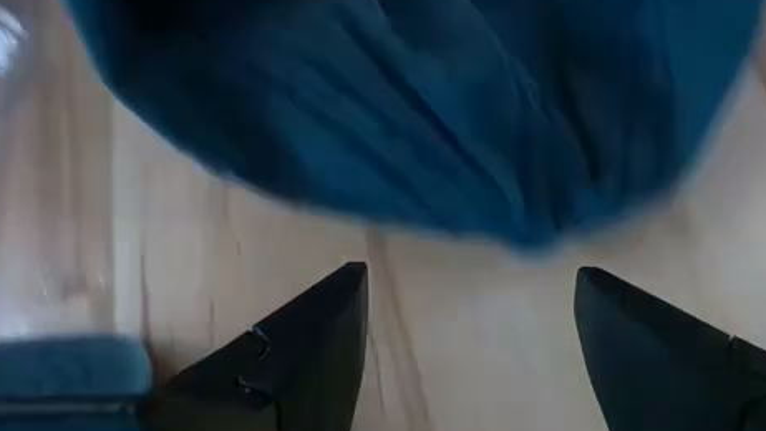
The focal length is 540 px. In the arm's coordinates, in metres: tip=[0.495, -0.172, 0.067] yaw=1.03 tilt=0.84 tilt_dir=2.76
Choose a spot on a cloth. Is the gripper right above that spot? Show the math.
Cloth: pixel (488, 105)
Spot straight below the gripper: (501, 343)
Offset right in the image ≈ 0.002 m
Offset up in the image ≈ 0.055 m
Image right, in the arm's axes = (cos(yaw), sin(yaw)) = (cos(1.03), sin(1.03)) = (0.515, 0.857)
Image up, in the arm's axes = (-sin(yaw), cos(yaw)) = (-0.857, 0.515)
Move = offset right × image right + offset up × image up = 0.002 × (0.515, 0.857) + 0.055 × (-0.857, 0.515) = (-0.046, 0.030) m
Target = tip + move = (0.495, -0.172) + (-0.046, 0.030) = (0.449, -0.142) m
Distance to move = √((-0.046)² + 0.030²) = 0.055 m
Lined up (within 0.02 m)? 0.055 ≥ 0.02, so no
